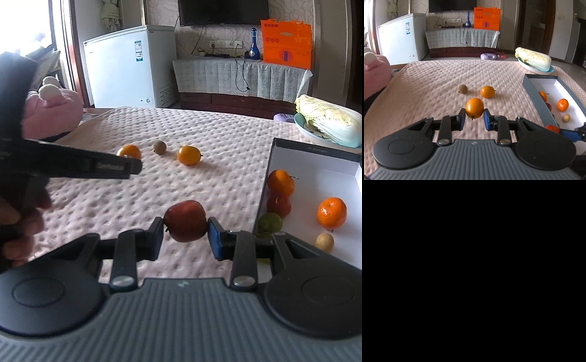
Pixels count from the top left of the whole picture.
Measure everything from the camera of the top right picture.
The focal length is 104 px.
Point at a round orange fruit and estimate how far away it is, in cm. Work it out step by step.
Position in the image: (474, 108)
Edge pixels: (472, 98), (477, 118)
Size in the image = sqrt((477 - 472)^2 + (118 - 98)^2) = 21 px
True size: about 3.1 cm
Distance from the camera = focal length * true size / size in the image = 104 * 3.1 / 21 = 15.4 cm
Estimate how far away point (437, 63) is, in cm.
45.1
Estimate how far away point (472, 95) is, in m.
0.287
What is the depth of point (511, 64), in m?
0.461
